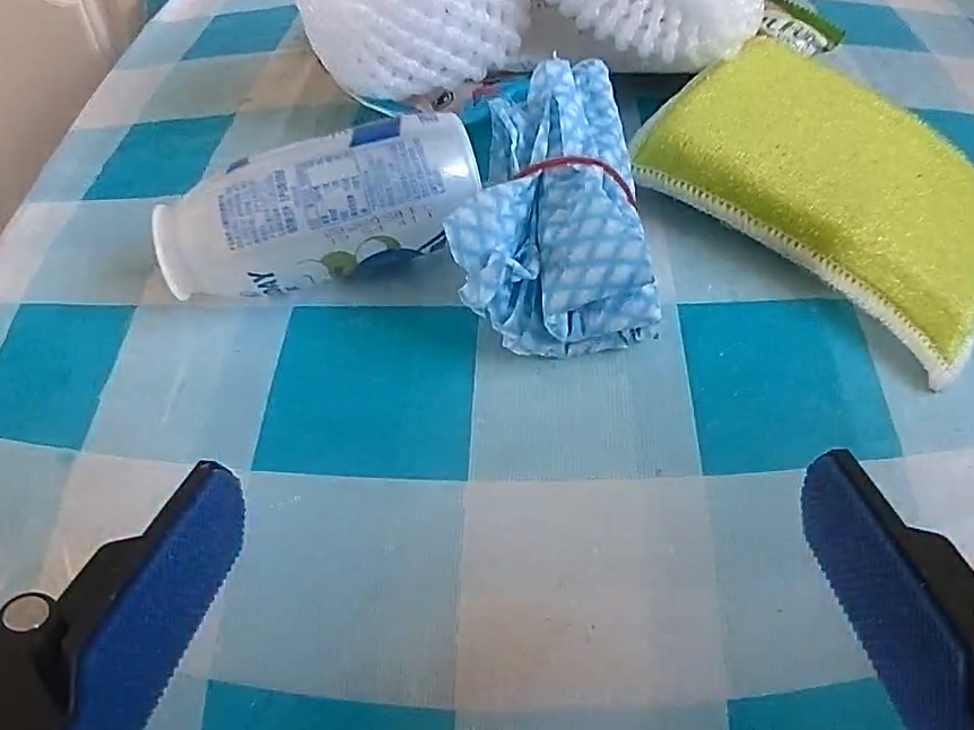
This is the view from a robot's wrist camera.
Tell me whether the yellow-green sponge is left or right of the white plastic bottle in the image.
right

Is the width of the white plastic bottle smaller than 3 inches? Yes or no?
yes

